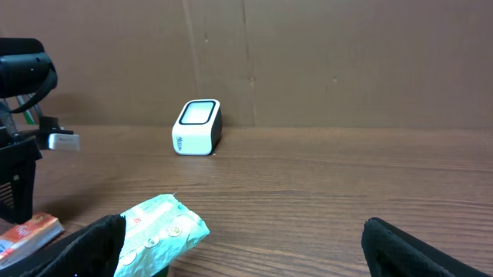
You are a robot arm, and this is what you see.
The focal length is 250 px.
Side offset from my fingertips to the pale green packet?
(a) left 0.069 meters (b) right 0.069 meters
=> (a)
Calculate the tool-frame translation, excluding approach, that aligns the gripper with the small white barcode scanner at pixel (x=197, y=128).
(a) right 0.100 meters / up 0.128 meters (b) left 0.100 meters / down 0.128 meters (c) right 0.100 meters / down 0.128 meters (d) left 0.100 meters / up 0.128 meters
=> (b)
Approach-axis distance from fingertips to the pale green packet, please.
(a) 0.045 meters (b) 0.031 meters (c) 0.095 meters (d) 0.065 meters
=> (c)
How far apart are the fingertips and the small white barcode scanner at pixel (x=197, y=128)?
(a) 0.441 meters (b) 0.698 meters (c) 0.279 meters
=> (a)
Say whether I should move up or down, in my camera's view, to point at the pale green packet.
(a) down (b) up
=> (a)
